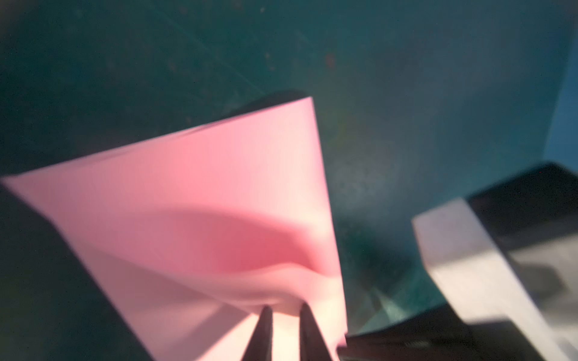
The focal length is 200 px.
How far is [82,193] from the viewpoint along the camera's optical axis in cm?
5.9

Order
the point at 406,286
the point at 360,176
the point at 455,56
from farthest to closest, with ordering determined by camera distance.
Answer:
the point at 406,286 > the point at 455,56 > the point at 360,176

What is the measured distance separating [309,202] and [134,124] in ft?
0.251

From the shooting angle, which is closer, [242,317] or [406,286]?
[242,317]

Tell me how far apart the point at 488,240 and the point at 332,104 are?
7.6 cm

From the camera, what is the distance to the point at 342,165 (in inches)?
4.37

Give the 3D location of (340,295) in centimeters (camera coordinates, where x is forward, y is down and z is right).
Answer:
(13.6, 6.7, 3.6)

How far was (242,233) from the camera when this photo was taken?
89mm

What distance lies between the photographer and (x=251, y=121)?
80 mm

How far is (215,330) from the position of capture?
93mm

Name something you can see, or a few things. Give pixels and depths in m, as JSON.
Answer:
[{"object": "paper", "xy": [203, 187], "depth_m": 0.076}]

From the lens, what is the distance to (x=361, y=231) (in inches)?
5.24

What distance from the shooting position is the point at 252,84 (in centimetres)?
7.7

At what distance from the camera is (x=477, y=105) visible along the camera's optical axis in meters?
0.179

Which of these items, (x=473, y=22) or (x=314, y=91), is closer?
(x=314, y=91)

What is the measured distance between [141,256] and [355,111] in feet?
0.370

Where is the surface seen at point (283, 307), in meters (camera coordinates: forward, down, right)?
(0.111, 0.060, -0.002)

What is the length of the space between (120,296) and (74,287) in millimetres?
13
